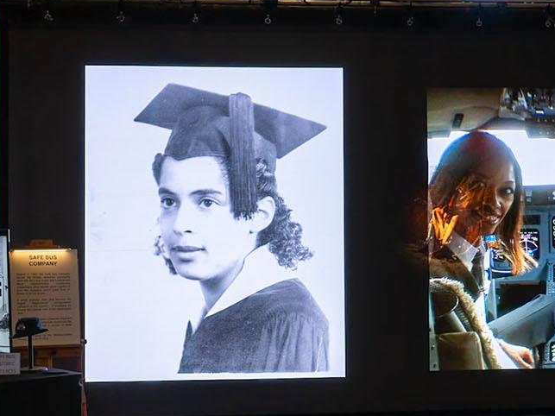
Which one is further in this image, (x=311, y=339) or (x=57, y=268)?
(x=311, y=339)

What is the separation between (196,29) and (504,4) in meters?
2.28

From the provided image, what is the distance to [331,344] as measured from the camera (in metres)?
6.86

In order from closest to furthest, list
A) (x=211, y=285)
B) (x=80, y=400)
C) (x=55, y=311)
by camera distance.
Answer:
(x=80, y=400), (x=55, y=311), (x=211, y=285)

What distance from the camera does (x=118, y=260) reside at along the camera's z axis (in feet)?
22.3

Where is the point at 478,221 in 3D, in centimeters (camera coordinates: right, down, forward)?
(151, 10, 692)

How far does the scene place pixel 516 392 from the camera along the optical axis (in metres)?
6.97

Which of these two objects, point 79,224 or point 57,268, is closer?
point 57,268

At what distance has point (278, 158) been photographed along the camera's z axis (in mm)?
6856

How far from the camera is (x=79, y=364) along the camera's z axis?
5873mm

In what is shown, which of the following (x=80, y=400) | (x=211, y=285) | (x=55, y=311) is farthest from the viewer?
(x=211, y=285)

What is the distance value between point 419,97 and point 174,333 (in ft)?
8.31

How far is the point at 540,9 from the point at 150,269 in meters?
3.59

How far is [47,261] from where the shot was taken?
225 inches

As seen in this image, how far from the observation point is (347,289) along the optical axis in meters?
6.87

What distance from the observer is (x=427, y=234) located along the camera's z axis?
6924mm

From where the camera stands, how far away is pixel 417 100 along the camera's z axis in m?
7.00

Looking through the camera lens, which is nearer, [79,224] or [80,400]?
[80,400]

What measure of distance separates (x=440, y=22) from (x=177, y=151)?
2241 mm

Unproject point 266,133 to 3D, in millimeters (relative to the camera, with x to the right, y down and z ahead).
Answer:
(-80, -551, 6872)

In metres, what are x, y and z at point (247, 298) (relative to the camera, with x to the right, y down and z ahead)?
(-0.22, 0.66, 6.78)

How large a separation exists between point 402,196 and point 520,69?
1364mm

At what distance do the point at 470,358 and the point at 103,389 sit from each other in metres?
2.72
